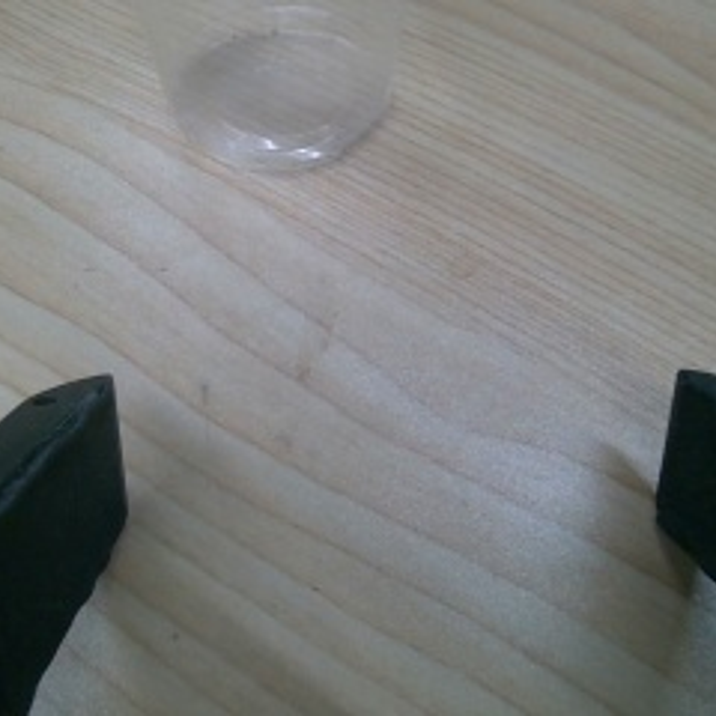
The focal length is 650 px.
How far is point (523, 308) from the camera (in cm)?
11.8
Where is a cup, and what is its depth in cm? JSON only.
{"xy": [275, 67], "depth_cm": 14.9}
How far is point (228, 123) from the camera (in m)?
0.140
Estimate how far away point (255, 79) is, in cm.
14.7
